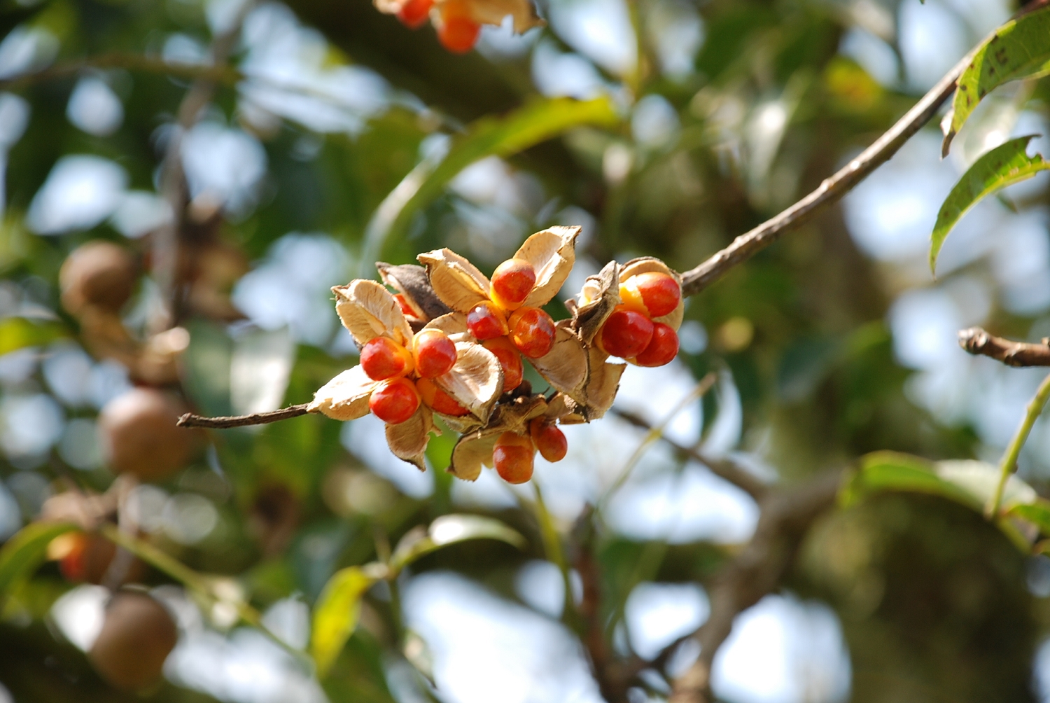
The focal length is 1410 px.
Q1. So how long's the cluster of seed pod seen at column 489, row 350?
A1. About 6.7 centimetres.

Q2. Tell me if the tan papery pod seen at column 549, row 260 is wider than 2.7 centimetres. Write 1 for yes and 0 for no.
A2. 0

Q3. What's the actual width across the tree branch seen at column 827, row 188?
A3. About 0.4 centimetres.

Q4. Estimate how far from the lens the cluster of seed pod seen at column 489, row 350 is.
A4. About 24.7 centimetres.

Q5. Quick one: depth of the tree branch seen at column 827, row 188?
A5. About 24.9 centimetres.

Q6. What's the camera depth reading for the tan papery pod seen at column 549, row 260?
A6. About 25.8 centimetres.

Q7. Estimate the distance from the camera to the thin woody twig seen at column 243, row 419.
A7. About 22.1 centimetres.

